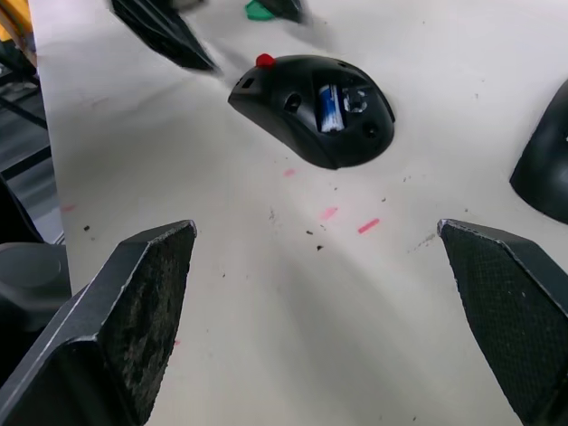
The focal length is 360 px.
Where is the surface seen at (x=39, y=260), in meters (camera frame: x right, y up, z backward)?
(-0.245, -0.048, -0.345)

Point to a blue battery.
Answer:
(329, 108)

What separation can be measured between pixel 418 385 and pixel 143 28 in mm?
217

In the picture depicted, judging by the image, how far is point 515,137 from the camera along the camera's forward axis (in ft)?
0.58

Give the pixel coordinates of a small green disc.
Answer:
(260, 10)

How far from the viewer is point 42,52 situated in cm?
35.9

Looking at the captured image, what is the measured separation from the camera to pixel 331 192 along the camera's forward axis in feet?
0.59

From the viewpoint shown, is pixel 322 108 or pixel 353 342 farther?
pixel 322 108

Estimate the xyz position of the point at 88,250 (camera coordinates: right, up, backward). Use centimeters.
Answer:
(-10.3, -2.0, -18.3)

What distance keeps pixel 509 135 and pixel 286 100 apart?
118 millimetres

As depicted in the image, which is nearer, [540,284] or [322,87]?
[540,284]

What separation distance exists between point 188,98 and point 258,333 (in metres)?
0.18

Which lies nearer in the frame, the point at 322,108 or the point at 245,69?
the point at 322,108

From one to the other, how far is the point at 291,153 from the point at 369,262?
3.24 inches

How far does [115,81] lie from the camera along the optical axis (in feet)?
0.95

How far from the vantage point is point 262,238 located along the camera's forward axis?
0.552 ft

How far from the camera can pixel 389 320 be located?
133mm

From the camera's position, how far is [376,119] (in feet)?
0.61

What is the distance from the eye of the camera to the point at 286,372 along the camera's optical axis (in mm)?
128
